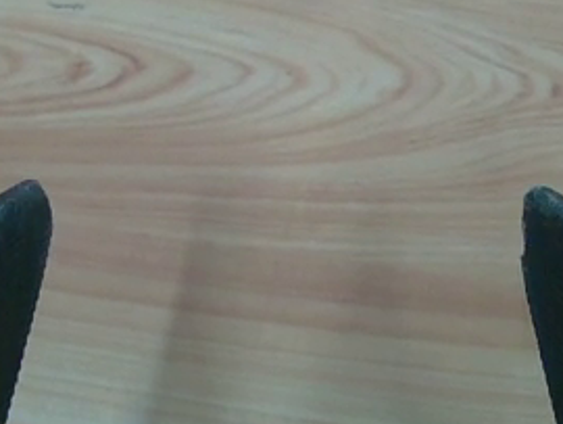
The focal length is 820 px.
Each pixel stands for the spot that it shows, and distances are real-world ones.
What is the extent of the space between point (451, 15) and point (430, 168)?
5.3 cm

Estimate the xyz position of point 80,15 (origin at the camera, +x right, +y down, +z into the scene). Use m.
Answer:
(-0.067, -0.065, 0.266)

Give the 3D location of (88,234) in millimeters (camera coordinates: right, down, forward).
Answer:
(-55, 6, 237)

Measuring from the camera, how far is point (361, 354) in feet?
0.709

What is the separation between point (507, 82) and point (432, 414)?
0.098 m

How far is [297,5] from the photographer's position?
258 millimetres

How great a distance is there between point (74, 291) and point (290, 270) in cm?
6.1

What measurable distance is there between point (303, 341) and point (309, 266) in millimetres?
20

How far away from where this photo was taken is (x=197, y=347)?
0.728ft

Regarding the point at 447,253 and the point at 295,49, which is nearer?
the point at 447,253

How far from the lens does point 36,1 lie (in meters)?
0.270

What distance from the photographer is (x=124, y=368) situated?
8.74 inches

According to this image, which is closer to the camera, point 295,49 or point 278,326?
point 278,326

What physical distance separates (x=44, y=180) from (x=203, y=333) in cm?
6.8

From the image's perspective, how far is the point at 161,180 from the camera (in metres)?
0.240

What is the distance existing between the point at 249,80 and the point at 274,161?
29mm

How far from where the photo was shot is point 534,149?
23.1 centimetres

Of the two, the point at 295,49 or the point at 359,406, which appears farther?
the point at 295,49

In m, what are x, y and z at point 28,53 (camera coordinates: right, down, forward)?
(-0.083, -0.052, 0.263)

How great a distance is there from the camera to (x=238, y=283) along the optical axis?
0.744ft

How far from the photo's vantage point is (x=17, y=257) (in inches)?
5.38
